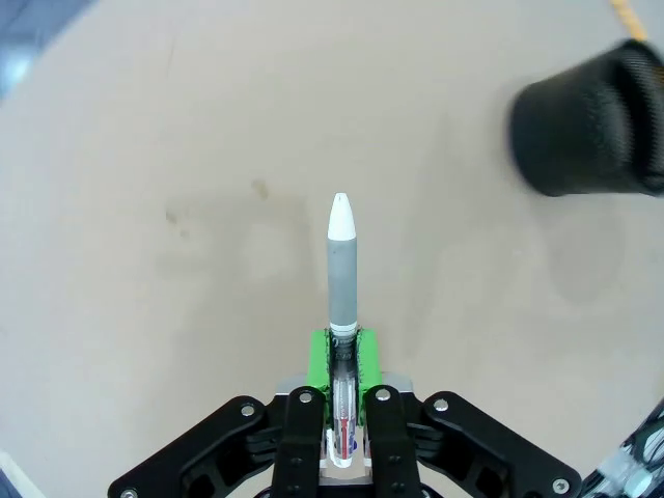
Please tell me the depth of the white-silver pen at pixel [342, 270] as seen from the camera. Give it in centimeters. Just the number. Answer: 12.6
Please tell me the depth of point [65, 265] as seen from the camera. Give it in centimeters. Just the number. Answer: 21.5
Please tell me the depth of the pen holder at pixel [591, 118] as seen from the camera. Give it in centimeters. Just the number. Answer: 13.6
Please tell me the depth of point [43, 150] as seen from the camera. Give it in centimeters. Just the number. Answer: 20.1
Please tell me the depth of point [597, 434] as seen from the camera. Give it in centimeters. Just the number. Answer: 26.6
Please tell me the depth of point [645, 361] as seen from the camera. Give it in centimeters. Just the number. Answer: 26.0
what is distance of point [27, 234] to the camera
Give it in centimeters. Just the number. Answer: 20.9
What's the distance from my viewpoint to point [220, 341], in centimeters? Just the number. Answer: 23.0
